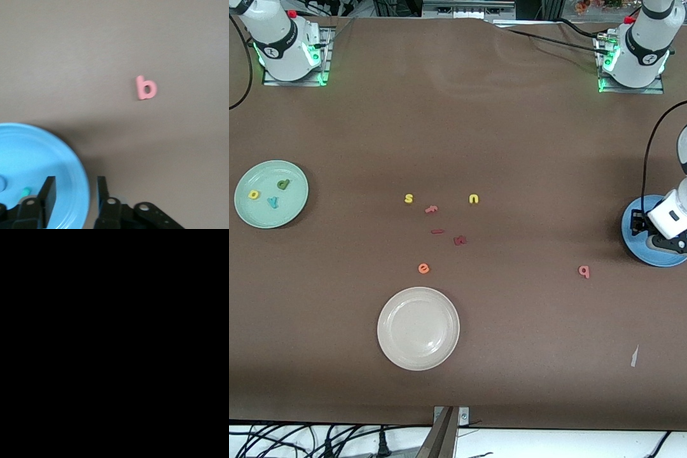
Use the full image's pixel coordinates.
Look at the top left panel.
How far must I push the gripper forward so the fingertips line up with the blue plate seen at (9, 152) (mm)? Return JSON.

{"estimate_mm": 85}

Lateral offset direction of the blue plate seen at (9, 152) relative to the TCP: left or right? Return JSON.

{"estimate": "left"}

